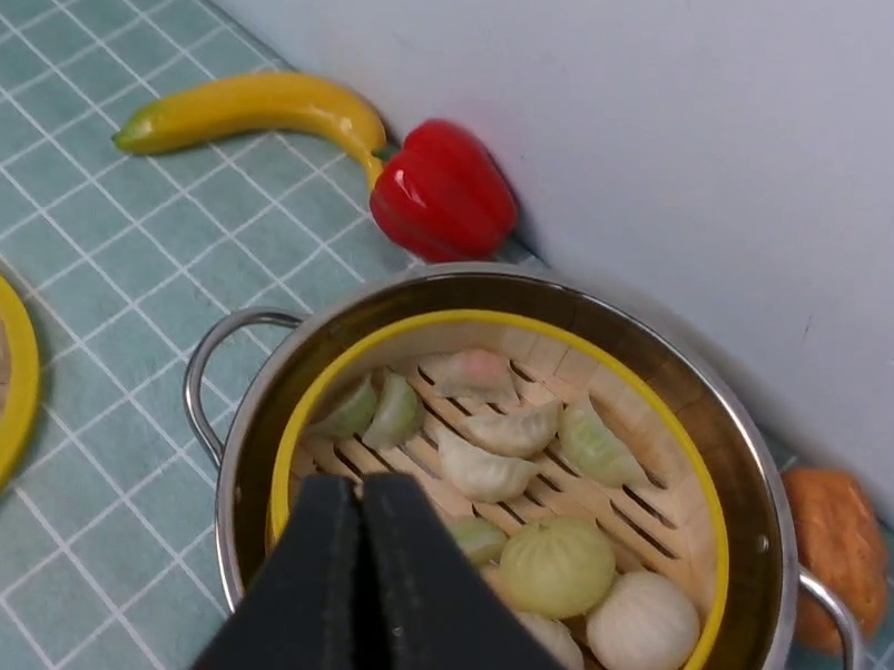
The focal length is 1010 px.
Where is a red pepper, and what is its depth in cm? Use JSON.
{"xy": [442, 200], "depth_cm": 58.4}
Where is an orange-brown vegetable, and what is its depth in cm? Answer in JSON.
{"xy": [843, 554], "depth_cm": 48.6}
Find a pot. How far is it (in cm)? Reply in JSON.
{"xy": [497, 287], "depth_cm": 53.9}
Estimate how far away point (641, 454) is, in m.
0.512
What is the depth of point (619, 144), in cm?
54.0
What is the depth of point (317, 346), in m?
0.521
